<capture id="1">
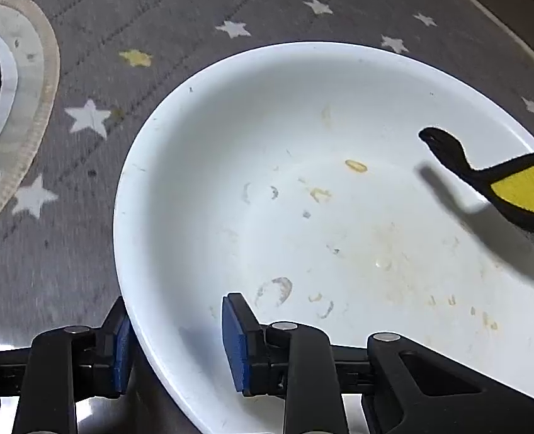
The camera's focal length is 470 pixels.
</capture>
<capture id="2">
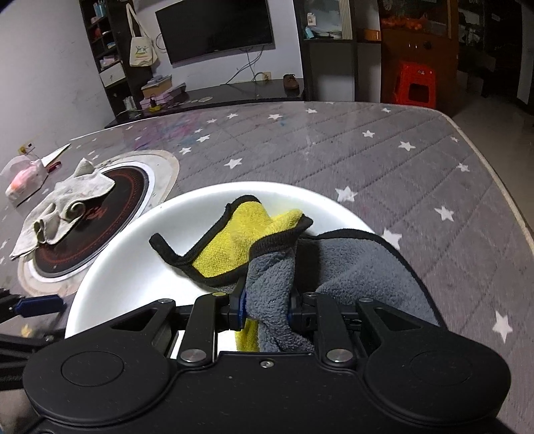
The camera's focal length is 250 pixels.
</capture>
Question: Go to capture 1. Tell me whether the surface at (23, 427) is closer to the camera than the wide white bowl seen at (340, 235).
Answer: Yep

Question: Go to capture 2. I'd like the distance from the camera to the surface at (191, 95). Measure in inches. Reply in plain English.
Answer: The surface at (191, 95) sits about 80 in away.

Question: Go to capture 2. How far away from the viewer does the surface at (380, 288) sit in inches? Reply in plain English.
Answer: I'd estimate 4 in.

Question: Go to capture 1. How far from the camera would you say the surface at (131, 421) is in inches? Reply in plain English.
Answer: The camera is 6 in from the surface at (131, 421).

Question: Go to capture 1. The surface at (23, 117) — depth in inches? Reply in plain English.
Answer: About 9 in from the camera.

